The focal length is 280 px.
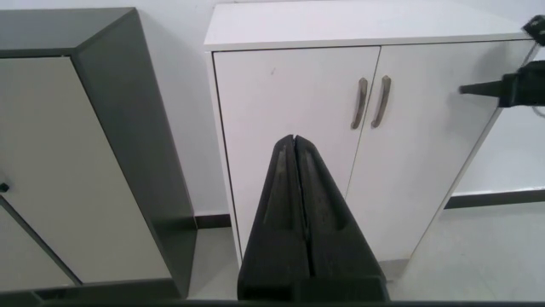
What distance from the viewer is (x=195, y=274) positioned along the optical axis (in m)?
0.904

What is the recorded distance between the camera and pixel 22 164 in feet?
1.528

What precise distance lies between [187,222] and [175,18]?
0.582 m

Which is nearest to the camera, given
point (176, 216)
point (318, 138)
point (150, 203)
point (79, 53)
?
point (79, 53)

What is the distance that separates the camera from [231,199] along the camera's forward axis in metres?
0.555

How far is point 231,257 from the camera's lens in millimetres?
942

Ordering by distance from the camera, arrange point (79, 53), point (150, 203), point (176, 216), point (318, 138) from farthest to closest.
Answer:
point (176, 216) → point (150, 203) → point (318, 138) → point (79, 53)

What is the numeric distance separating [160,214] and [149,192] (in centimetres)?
8.1

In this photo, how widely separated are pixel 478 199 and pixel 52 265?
1.376 metres

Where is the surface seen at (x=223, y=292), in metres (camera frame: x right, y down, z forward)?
(-0.146, 0.413, 0.863)

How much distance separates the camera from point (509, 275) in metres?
0.898

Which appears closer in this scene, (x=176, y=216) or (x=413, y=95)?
(x=413, y=95)

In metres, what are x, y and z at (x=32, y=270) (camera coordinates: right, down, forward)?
(-0.566, 0.270, 0.670)

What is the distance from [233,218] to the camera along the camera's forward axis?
1.955 ft

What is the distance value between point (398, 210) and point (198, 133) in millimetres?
538

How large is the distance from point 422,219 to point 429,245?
1.234 ft

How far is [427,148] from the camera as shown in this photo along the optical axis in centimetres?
52.2

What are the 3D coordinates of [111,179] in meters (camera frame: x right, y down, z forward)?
(-0.282, 0.039, 0.495)

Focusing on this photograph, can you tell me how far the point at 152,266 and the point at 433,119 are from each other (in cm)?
69.6

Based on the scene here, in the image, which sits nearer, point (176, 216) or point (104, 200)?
point (104, 200)

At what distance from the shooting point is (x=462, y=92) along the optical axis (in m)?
0.439

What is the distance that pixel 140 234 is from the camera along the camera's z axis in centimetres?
60.8
